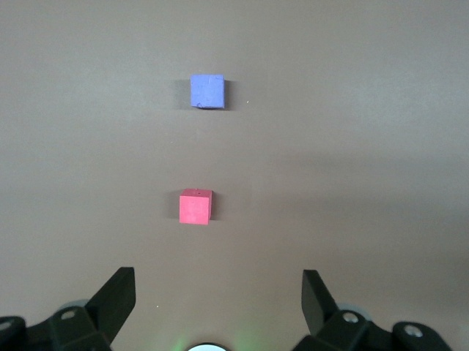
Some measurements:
- Taking image rows numbered from the top, is the row of the purple-blue cube located at 208,91 minus the row of the pinkish-red cube located at 196,208 negative or positive?
= negative
- Gripper's trailing side when heading for the pinkish-red cube located at 196,208, camera view: left or right?
= right
